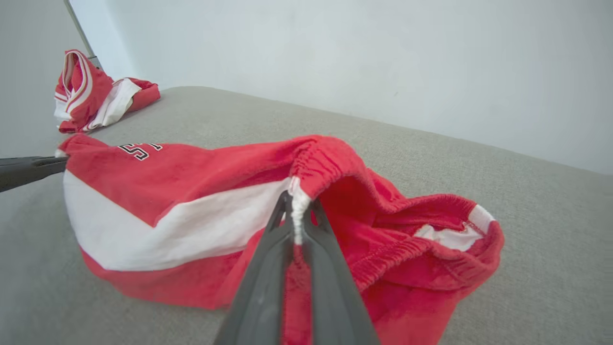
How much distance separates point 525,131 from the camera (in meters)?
0.429

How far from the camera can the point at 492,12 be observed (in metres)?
0.369

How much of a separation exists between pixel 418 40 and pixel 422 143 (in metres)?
0.255

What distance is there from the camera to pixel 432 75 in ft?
1.517

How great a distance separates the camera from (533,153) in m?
0.439

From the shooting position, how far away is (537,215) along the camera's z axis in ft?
0.705

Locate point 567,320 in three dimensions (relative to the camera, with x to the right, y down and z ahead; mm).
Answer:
(174, 88, 147)

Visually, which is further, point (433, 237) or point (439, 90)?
point (439, 90)

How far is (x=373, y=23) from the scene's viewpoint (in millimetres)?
468

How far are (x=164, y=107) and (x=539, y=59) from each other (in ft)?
2.184

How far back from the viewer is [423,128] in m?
0.523

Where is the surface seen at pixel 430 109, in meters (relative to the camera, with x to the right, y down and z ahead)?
(0.261, -0.171, 0.497)

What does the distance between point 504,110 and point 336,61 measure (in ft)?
1.168

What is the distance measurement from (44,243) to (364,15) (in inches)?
23.89

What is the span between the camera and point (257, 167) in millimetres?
140

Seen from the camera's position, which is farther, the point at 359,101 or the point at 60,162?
the point at 359,101

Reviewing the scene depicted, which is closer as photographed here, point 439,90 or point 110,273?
point 110,273

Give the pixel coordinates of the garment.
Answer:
(191,191)
